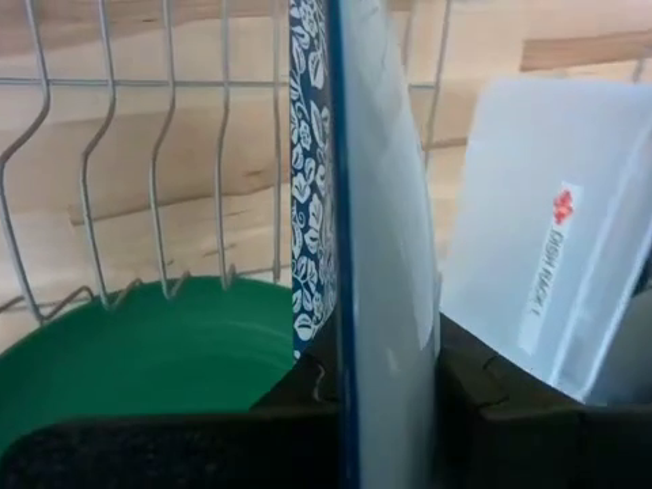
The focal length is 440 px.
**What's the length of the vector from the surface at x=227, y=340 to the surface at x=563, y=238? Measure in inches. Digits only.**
8.1

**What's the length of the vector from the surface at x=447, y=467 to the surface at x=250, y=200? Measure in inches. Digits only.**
9.5

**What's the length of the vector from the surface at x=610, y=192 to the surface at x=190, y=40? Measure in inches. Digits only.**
9.0

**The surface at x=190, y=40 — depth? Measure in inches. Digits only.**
9.3

